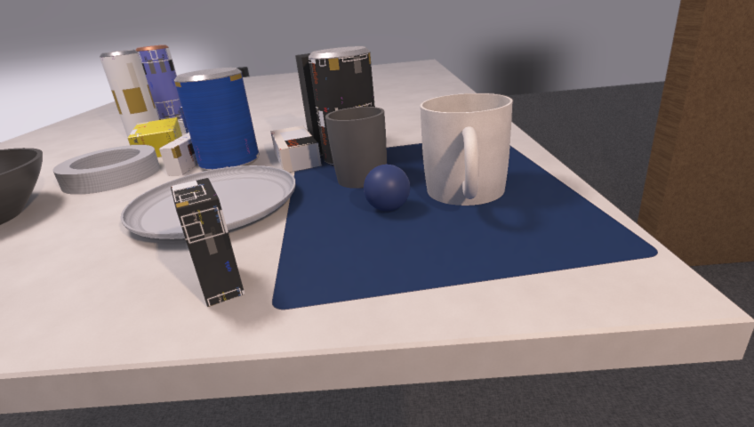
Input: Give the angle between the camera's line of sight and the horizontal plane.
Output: approx. 26°
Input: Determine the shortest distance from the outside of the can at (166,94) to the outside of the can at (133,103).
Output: approx. 0.03 m
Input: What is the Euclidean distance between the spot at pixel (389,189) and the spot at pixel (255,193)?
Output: approx. 0.15 m
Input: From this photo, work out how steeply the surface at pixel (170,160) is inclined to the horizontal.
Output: approx. 90°
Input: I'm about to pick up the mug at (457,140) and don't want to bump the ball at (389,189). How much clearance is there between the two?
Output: approx. 0.02 m
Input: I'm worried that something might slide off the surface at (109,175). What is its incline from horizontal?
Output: approx. 90°
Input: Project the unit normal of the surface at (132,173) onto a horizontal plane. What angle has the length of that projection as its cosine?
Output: approx. 0°
